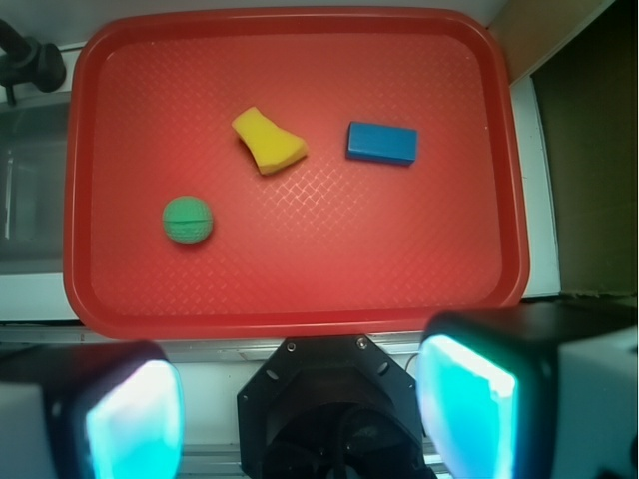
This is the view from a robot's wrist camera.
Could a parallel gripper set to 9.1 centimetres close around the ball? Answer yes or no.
Yes.
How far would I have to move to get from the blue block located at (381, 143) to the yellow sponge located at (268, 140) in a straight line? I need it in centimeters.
About 9.7 centimetres.
